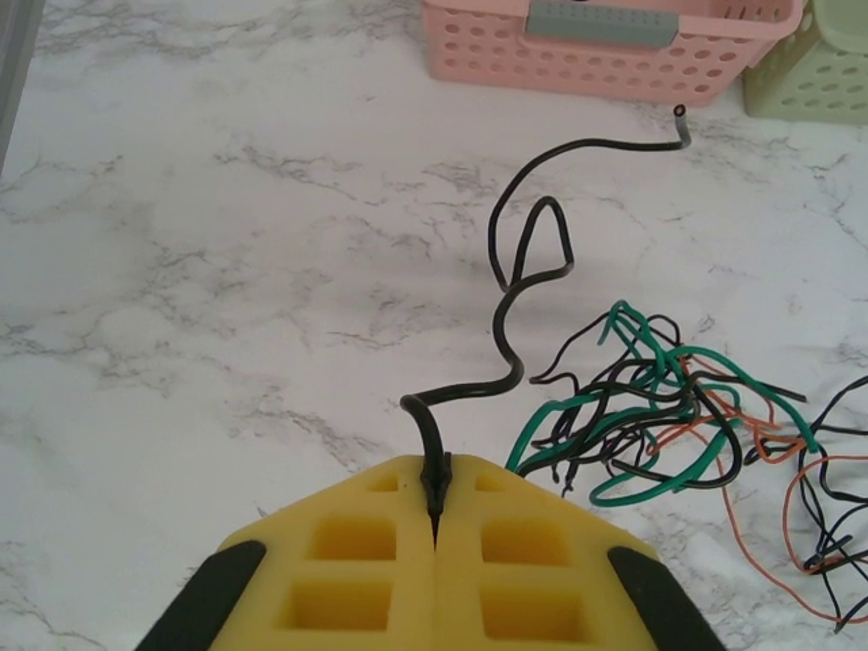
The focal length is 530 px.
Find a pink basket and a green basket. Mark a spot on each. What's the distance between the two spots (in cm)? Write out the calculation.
Pink basket: pixel (480, 44), depth ≈ 31.6 cm
Green basket: pixel (811, 77), depth ≈ 30.9 cm
Difference across the image ≈ 19.7 cm
Depth difference = 31.6 − 30.9 = 0.7 cm
Distance = √(difference across the image² + depth difference²) = √(19.7² + 0.7²) = 19.7 cm
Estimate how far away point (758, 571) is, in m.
0.29
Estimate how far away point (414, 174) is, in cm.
34.8
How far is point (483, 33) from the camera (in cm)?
30.5
